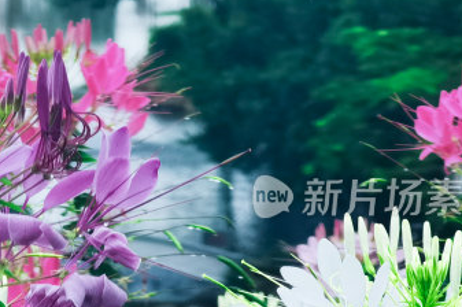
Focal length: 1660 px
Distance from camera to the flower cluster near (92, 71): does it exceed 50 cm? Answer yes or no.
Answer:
Yes.
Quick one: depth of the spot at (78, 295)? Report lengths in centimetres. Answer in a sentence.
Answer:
From the viewpoint of this photo, the spot at (78, 295) is 108.7 cm away.
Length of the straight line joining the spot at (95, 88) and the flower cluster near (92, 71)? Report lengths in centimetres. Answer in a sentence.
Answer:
Measured in 3D, the distance from the spot at (95, 88) to the flower cluster near (92, 71) is 1.2 cm.
